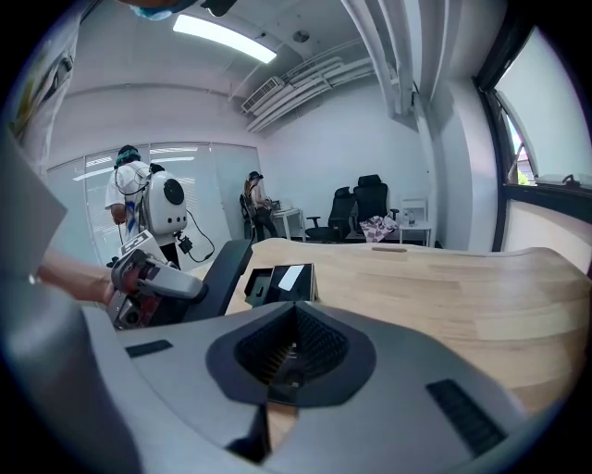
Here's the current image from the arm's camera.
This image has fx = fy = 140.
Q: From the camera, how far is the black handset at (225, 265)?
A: 16.5 centimetres
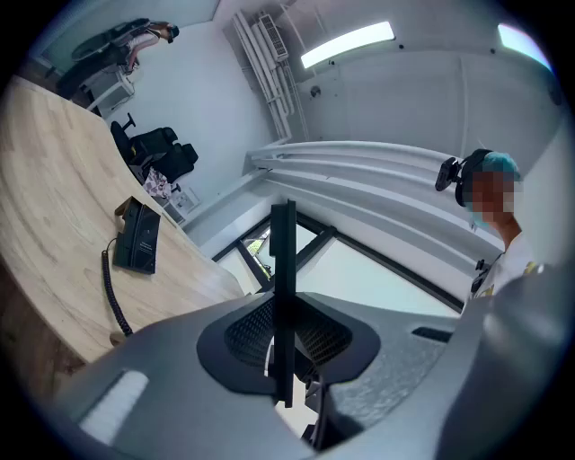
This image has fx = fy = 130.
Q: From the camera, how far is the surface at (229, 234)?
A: 176.8 centimetres
